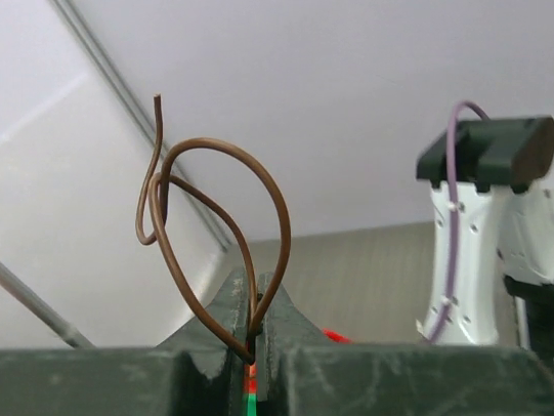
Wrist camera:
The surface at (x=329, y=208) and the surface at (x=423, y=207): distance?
Around 8.5 inches.

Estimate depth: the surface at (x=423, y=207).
Around 39.2 inches.

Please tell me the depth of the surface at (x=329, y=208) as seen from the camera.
Around 42.6 inches.

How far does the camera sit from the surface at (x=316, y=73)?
Around 34.4 inches.

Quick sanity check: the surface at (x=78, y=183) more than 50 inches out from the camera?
No.

